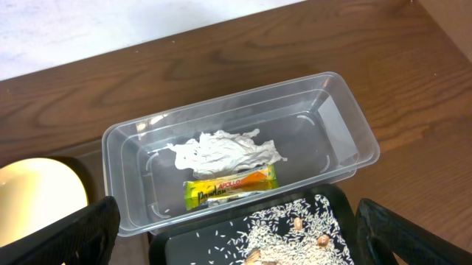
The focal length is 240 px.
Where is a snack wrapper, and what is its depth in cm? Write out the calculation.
Position in the image: (256, 180)
Opposite edges: (184, 196), (275, 174)
Size in the image = sqrt((275 - 184)^2 + (196 - 174)^2) = 94 px
Actual size: about 13.4 cm
Depth = focal length * actual size / size in the image = 240 * 13.4 / 94 = 34.2 cm
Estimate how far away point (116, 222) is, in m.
0.09
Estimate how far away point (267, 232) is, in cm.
33.9
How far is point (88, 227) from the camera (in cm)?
7.5
